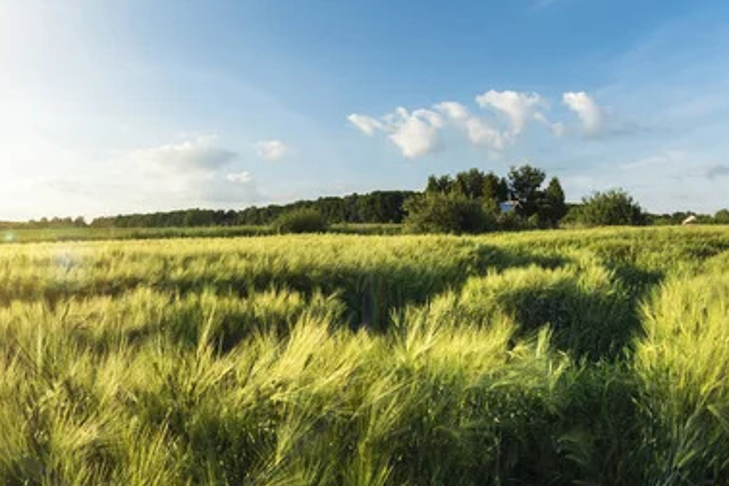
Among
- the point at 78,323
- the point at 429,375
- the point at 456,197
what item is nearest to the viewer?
the point at 429,375

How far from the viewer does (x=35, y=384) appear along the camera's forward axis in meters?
1.35

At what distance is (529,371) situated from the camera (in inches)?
79.4

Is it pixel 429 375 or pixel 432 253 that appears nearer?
pixel 429 375

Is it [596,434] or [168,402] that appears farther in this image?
[596,434]

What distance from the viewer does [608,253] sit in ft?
49.8

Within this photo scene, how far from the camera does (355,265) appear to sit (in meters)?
7.12

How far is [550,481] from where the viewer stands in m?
1.73

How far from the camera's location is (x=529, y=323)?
551 cm

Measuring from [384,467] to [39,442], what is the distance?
75 cm

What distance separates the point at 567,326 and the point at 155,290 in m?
4.29

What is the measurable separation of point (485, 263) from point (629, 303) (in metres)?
3.45

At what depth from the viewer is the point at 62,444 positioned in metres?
1.00

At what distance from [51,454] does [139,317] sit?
255cm

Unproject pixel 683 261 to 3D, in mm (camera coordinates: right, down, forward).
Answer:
(7392, 465, 12820)

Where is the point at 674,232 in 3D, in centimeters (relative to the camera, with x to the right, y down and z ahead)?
(1526, -45, 2731)

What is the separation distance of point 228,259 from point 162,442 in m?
6.46

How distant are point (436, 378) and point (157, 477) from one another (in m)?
1.02

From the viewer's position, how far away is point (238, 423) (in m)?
1.23

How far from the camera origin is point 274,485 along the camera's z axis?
0.96 meters

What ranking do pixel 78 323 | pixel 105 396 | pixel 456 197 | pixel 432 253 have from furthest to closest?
pixel 456 197, pixel 432 253, pixel 78 323, pixel 105 396

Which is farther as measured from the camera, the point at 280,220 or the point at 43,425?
the point at 280,220

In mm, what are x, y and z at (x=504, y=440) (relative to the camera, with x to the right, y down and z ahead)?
(477, 688, 1829)
